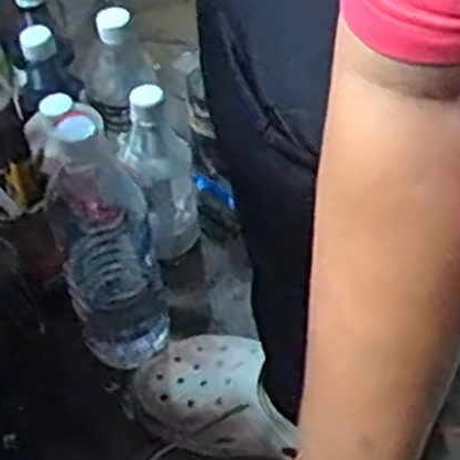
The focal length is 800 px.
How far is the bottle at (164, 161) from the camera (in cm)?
75.4
